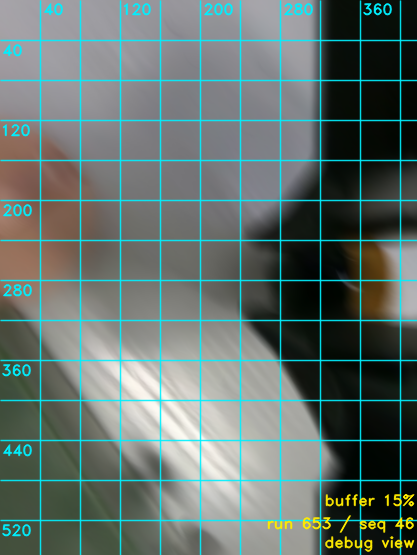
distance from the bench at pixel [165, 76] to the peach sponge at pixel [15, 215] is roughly 77 millimetres
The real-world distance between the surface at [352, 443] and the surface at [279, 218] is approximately 74 millimetres.
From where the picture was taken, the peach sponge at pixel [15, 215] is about 127 millimetres away.
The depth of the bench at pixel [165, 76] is 153 millimetres.
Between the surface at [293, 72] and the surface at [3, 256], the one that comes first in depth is the surface at [3, 256].
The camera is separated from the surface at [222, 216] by 157 millimetres.
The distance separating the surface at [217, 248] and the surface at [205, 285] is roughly 15 millimetres.
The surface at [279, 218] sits 109 millimetres from the camera.
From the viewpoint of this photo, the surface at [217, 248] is 156 millimetres away.
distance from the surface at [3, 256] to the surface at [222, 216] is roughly 77 millimetres
